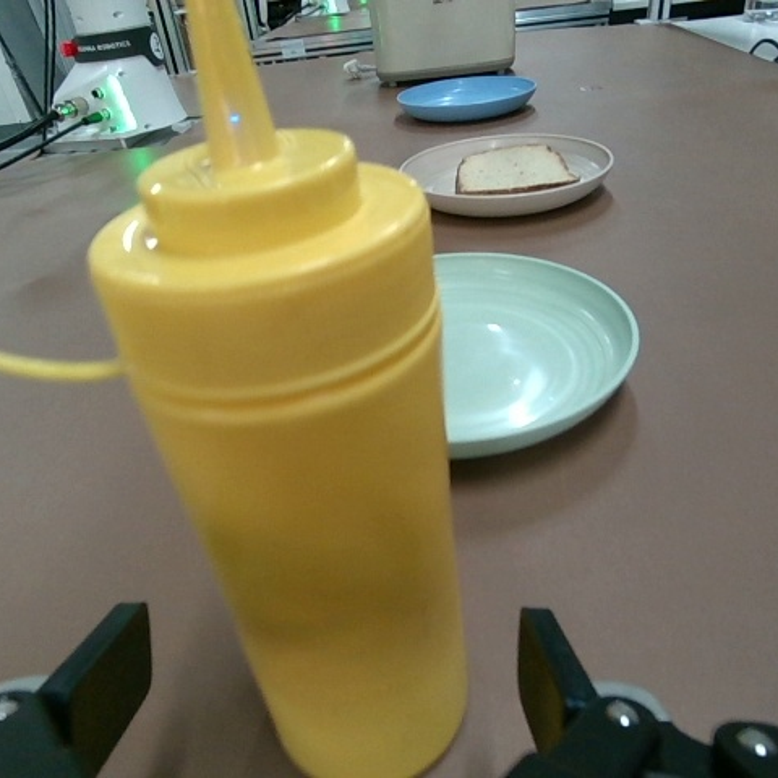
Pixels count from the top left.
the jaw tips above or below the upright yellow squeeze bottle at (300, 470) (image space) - Below.
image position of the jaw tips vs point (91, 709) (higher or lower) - Higher.
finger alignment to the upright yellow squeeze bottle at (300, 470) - 4 mm left; 52 mm up.
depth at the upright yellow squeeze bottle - 108 mm.
